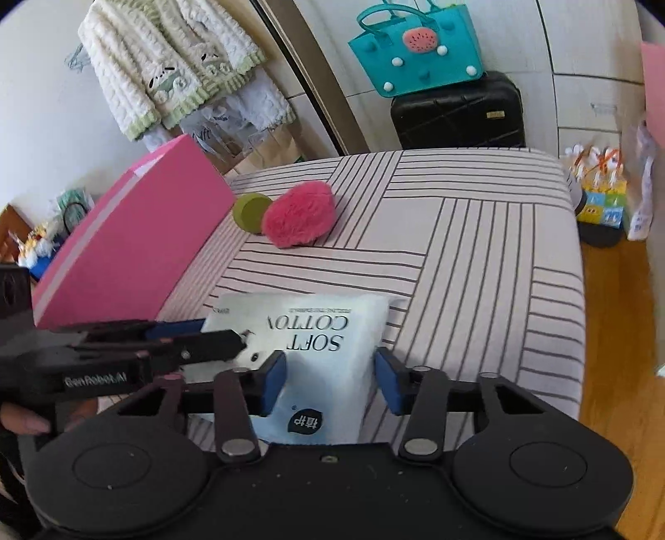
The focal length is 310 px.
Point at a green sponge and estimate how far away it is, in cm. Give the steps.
Position in the image: (249, 212)
Endpoints: (243, 230), (256, 192)
Apparent span = √((256 − 243)² + (230 − 192)²) = 40 px
Actual span ≈ 3.7 cm
Distance = focal length × actual span / apparent span = 310 × 3.7 / 40 = 28.7 cm
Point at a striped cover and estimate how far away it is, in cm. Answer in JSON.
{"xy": [478, 270], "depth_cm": 16.8}
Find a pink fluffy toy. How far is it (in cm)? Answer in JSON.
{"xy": [299, 216], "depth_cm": 22.8}
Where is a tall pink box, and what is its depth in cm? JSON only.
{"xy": [125, 249], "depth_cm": 25.4}
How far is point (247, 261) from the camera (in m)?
0.273
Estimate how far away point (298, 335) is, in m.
0.160
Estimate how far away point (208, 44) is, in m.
0.768
